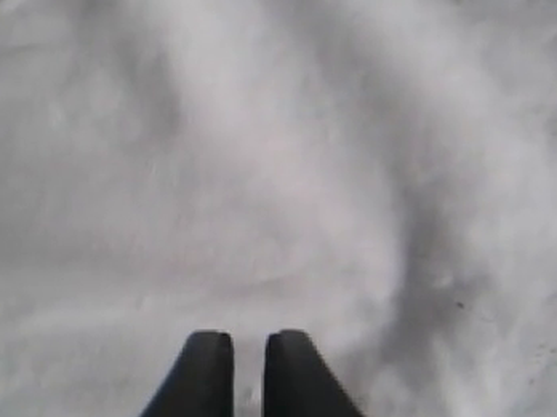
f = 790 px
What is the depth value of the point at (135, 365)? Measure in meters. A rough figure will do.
About 0.18 m from the camera.

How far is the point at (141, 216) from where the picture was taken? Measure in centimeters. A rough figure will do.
Approximately 18 cm.

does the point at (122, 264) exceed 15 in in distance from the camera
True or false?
false

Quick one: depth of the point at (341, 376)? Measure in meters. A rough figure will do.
The depth is 0.17 m.

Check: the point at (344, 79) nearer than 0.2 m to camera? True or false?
true

